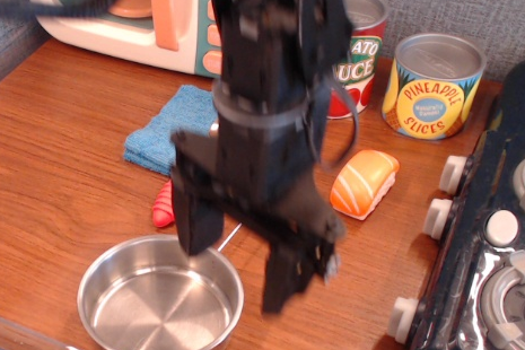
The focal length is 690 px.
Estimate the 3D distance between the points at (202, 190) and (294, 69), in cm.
9.2
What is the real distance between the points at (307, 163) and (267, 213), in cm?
3.0
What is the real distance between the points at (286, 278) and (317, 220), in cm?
3.3
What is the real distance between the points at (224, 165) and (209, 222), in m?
0.059
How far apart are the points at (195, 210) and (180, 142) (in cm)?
3.5
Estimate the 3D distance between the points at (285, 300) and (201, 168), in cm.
7.6
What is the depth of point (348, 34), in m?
0.268
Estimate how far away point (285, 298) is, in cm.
32.5
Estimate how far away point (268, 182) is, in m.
0.299
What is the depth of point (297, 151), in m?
0.304
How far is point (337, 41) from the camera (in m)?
0.264
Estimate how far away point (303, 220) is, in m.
0.297
